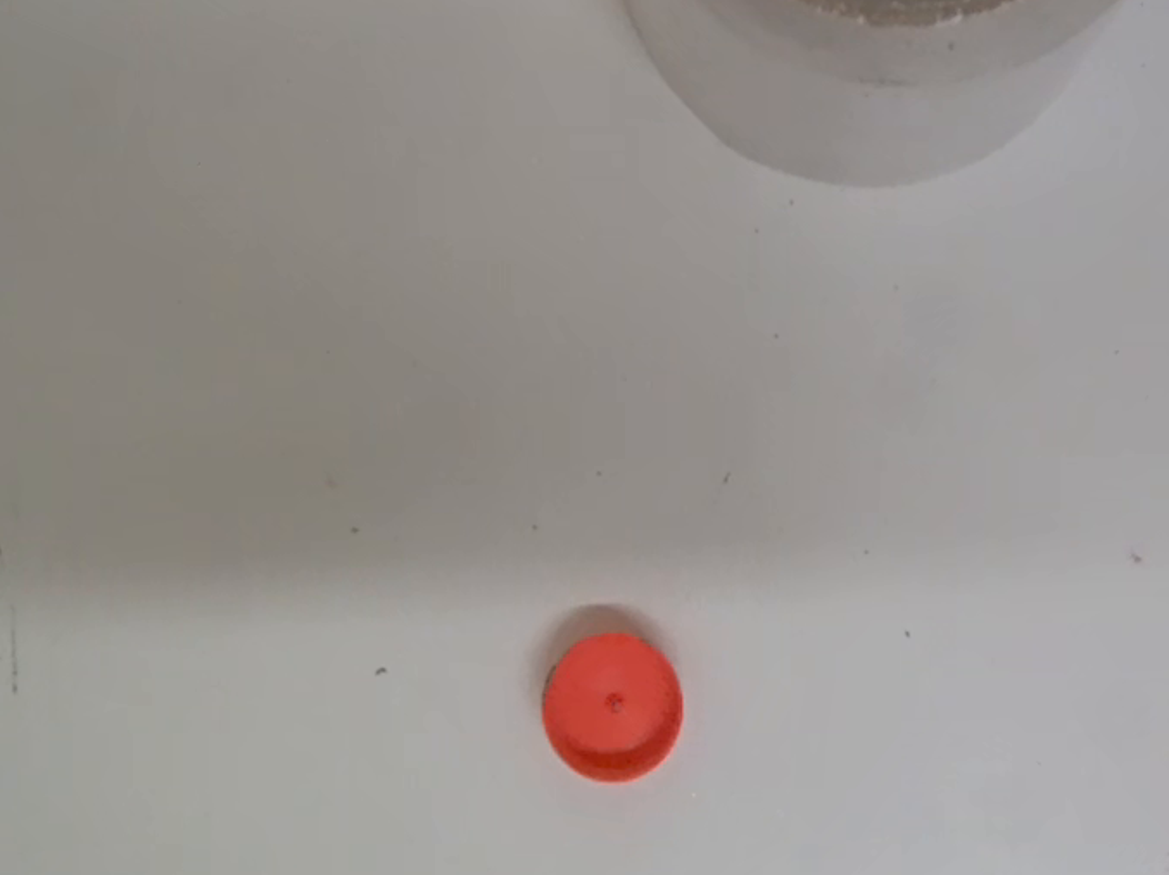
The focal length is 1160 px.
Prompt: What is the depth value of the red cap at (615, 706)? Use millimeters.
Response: Approximately 221 millimeters

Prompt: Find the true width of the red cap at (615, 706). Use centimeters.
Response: Approximately 2.7 centimeters

